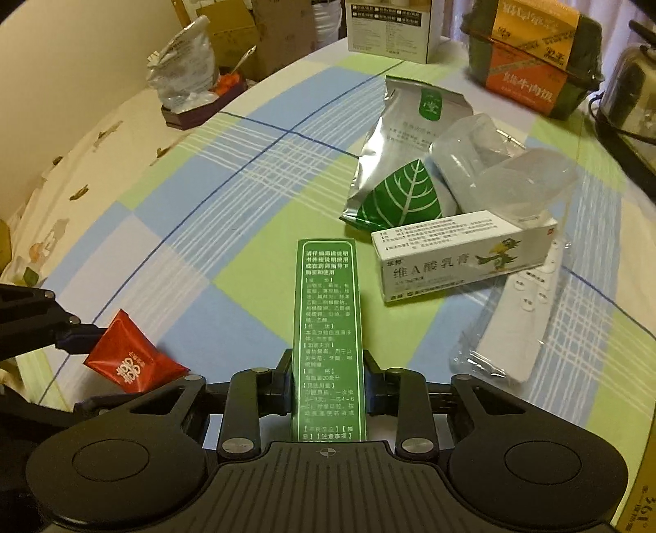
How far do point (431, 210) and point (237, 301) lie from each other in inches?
6.06

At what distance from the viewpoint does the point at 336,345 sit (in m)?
0.121

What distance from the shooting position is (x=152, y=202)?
0.269m

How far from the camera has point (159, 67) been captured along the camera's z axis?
69.7 centimetres

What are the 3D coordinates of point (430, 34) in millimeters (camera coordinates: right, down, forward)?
(150, -369, 320)

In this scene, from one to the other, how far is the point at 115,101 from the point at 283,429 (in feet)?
5.520

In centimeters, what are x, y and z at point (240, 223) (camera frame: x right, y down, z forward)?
(-7.3, -5.1, 24.3)

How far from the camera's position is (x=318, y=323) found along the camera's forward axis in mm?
126

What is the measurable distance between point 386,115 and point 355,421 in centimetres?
21.2

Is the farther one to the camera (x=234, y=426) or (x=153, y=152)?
(x=153, y=152)

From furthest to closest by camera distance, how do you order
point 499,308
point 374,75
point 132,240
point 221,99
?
point 221,99 > point 374,75 > point 132,240 > point 499,308

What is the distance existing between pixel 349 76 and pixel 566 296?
14.68 inches

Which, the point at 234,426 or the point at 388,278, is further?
the point at 388,278

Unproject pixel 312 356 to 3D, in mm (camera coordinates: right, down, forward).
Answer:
(-6, 29, 119)

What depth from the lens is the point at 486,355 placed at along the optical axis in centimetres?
16.0

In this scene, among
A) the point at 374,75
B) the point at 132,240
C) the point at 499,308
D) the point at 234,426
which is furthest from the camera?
the point at 374,75

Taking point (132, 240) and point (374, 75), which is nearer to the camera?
point (132, 240)

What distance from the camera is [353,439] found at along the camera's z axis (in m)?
0.102

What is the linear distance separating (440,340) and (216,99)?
3.077 feet

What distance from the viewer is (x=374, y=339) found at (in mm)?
189

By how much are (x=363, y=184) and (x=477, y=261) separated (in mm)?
96

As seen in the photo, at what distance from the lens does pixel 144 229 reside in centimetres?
25.1

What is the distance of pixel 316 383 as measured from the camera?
0.372ft
